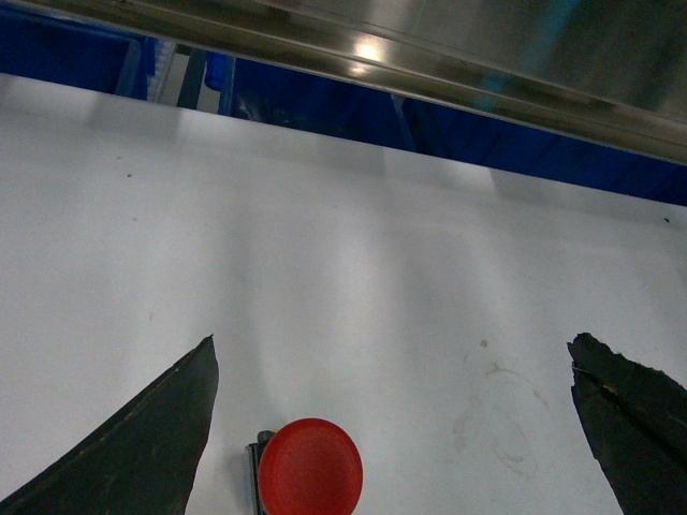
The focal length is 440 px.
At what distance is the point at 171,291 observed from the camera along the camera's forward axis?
24.3cm

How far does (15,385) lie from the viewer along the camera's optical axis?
0.200m

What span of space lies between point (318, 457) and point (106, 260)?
16.6 cm

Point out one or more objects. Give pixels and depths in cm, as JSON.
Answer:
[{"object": "glossy round red-capped push-button", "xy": [309, 468], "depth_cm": 15.5}]

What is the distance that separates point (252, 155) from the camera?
30.8cm

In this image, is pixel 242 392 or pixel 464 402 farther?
pixel 464 402

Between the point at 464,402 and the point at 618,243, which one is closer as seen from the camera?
the point at 464,402

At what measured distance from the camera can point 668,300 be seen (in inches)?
15.23

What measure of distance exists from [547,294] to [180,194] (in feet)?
0.914

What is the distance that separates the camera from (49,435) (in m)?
0.195

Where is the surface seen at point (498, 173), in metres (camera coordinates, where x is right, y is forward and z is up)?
(0.131, 0.391, 0.085)

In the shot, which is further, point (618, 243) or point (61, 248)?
point (618, 243)

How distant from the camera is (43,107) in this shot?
0.274 metres

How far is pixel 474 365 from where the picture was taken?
286mm

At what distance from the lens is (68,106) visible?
0.918 feet

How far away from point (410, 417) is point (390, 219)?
0.465 ft

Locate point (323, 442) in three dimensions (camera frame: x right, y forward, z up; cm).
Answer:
(-1.1, 16.0, -6.5)

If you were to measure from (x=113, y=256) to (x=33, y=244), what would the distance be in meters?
0.039
